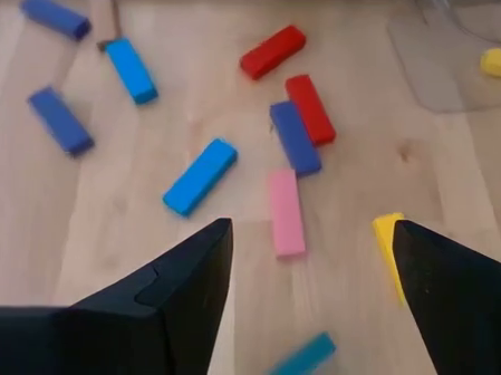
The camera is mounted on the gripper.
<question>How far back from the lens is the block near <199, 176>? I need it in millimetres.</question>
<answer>313 mm</answer>
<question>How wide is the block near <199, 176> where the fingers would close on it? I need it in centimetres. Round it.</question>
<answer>3 cm</answer>
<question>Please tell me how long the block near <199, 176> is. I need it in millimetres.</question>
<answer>78 mm</answer>
